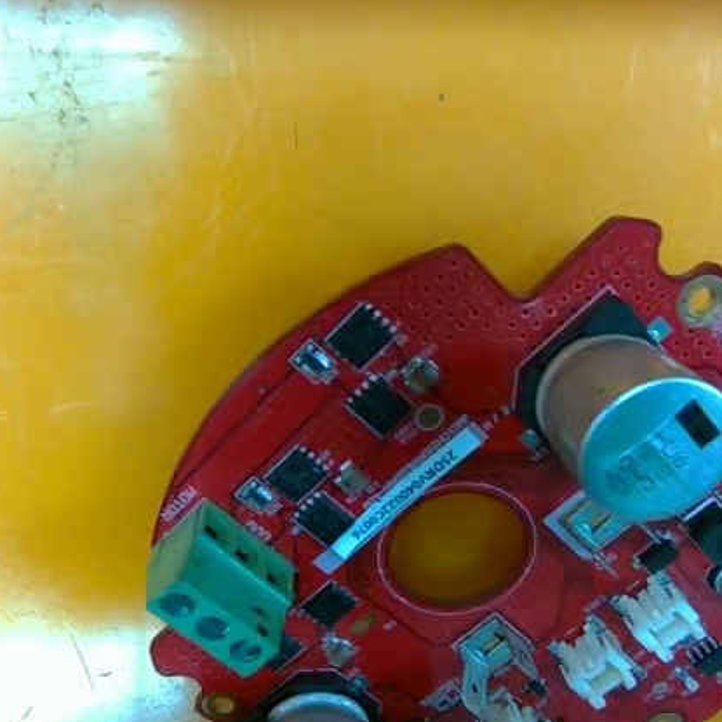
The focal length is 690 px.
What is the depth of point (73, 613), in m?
0.10
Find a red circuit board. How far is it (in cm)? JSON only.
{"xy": [479, 343], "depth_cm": 8.6}
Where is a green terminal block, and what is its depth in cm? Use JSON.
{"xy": [209, 578], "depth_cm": 8.1}
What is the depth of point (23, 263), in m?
0.08
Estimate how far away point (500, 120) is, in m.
0.09
